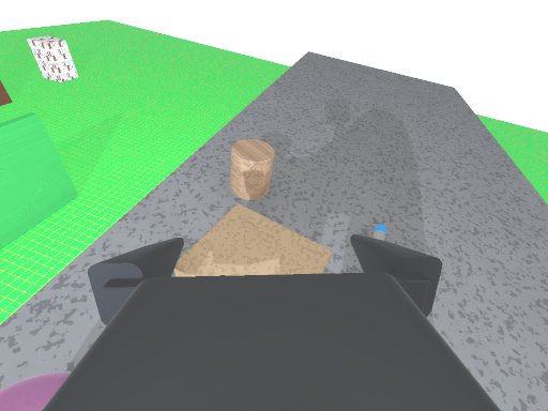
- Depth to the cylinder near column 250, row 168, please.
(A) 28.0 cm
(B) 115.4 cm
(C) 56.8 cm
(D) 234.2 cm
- A
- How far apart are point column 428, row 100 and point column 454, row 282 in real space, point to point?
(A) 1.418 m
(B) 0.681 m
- B
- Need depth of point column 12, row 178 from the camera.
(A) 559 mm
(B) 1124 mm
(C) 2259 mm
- B
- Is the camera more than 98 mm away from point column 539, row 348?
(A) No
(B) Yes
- B
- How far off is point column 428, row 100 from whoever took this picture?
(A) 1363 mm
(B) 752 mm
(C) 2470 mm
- B
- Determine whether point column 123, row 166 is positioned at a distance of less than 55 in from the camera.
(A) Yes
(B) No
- B
